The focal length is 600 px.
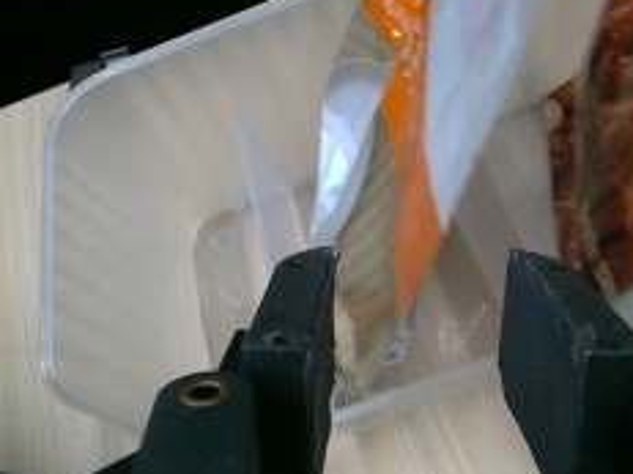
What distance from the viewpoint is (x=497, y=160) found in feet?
0.917

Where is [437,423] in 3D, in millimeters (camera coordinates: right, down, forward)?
(47, 72, 226)

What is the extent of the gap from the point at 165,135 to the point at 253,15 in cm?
6.5

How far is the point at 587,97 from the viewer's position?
216mm

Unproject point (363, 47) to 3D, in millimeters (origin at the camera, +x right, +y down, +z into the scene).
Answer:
(17, -66, 210)

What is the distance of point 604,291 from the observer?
0.605 feet

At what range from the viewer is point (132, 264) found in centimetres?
24.8

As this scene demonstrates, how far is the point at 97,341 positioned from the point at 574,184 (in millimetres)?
186

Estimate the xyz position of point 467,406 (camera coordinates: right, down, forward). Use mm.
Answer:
(59, 66, 226)

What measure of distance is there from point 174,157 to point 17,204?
0.134m

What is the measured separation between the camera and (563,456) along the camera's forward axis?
0.247ft

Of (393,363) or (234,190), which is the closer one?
(393,363)

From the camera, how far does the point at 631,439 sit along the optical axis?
0.069m

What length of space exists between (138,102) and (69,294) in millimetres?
87

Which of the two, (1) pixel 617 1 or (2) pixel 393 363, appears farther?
(2) pixel 393 363

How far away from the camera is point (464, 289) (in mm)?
253

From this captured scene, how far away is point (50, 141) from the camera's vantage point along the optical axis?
8.80 inches

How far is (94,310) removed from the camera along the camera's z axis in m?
0.207

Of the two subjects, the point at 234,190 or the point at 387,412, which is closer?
the point at 387,412

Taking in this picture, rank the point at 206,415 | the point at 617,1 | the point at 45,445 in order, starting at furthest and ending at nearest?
the point at 45,445 → the point at 617,1 → the point at 206,415

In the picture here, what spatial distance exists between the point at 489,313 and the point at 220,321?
0.392 ft

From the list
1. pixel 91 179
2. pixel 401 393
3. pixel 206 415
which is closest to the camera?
pixel 206 415
